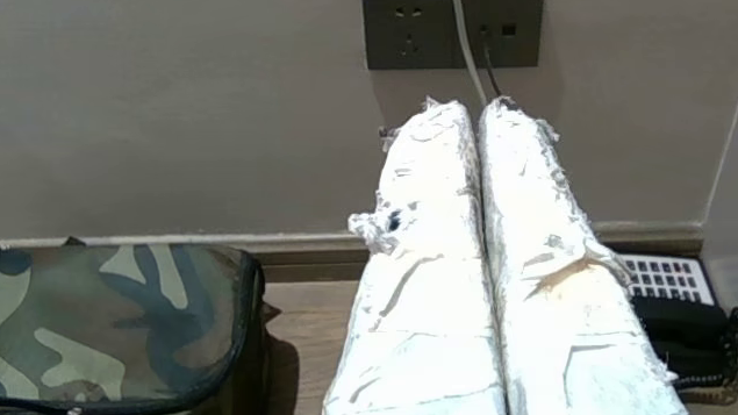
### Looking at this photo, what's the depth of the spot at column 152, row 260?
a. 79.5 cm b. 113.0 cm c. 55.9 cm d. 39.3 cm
a.

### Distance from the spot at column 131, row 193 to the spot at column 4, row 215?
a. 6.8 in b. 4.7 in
a.

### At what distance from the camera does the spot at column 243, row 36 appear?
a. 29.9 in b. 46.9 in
a.

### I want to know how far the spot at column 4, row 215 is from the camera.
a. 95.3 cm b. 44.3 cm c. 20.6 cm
a.

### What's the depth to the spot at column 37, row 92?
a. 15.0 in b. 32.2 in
b.

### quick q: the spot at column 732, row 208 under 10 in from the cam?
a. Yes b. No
b.

